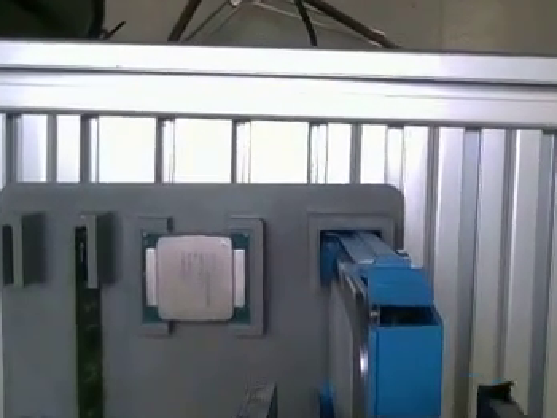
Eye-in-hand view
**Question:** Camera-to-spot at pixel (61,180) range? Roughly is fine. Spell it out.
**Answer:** Thirty-three centimetres.

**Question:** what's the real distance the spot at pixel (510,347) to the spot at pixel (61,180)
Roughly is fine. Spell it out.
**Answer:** Twenty-five centimetres.

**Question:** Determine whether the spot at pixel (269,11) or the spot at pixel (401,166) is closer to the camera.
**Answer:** The spot at pixel (401,166).

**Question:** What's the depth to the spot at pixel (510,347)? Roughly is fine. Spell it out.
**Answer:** Thirty-two centimetres.

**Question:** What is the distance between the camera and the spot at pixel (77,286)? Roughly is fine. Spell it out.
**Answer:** Thirty centimetres.

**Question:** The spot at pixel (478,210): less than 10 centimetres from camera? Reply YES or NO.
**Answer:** NO.

